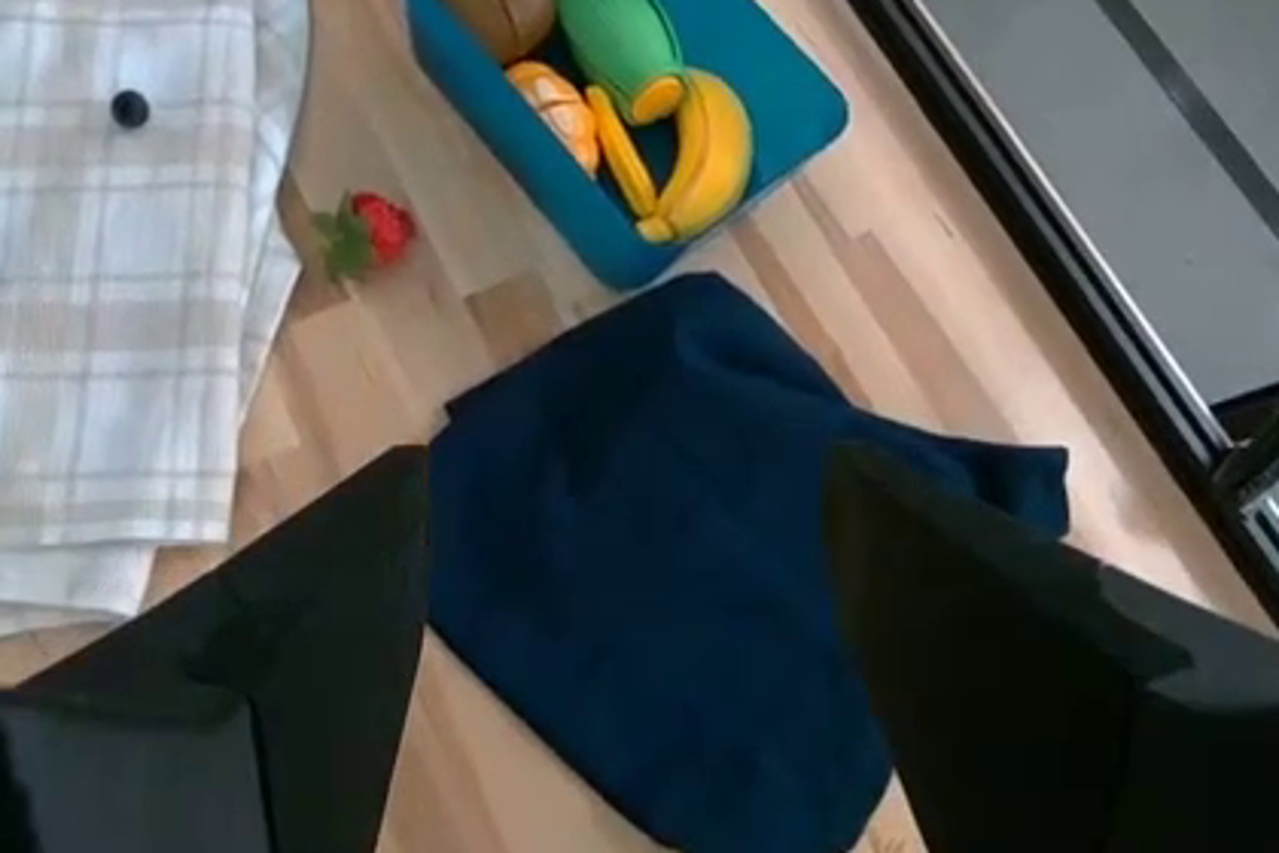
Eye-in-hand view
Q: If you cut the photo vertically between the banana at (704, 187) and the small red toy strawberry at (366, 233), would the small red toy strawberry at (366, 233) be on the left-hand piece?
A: Yes
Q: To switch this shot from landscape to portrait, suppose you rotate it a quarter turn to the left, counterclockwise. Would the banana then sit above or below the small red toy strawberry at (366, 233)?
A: Above
